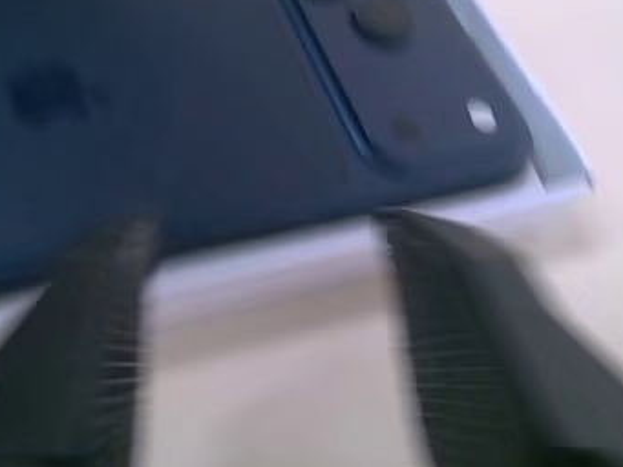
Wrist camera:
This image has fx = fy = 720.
depth of pixel (79, 312) = 69 mm
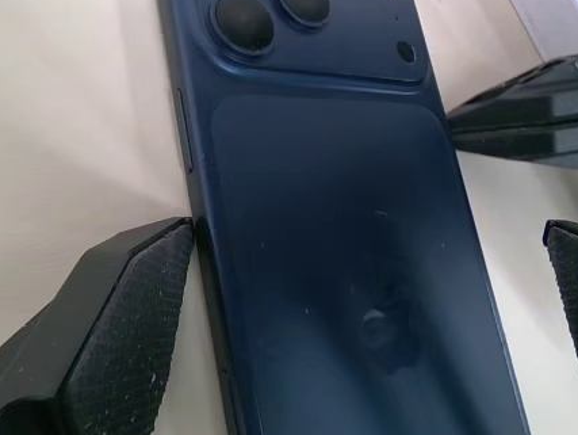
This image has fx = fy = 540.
depth of pixel (199, 413) = 99 mm
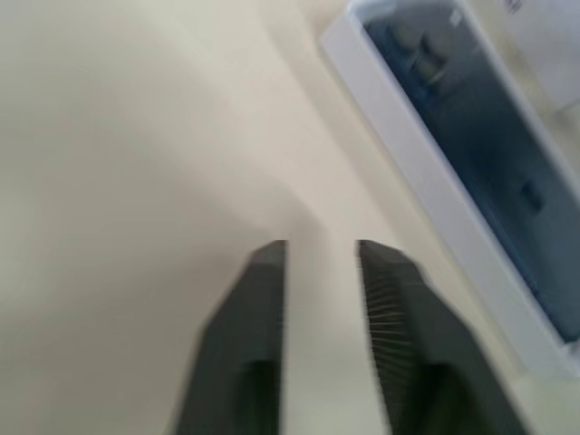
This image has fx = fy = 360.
depth of pixel (487, 260) = 135 mm
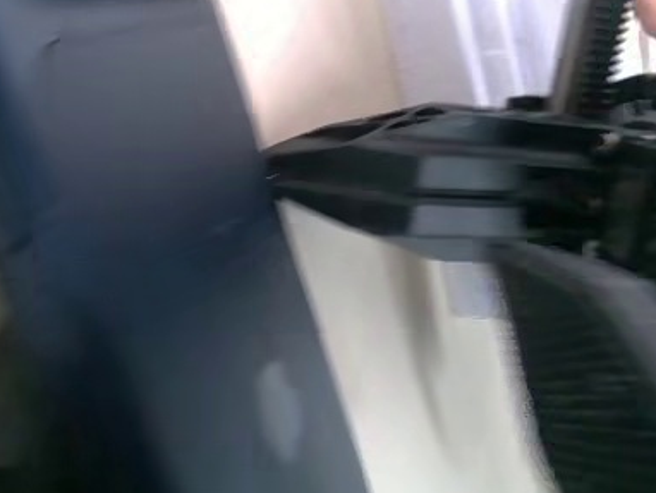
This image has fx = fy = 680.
depth of pixel (636, 219) = 140 mm
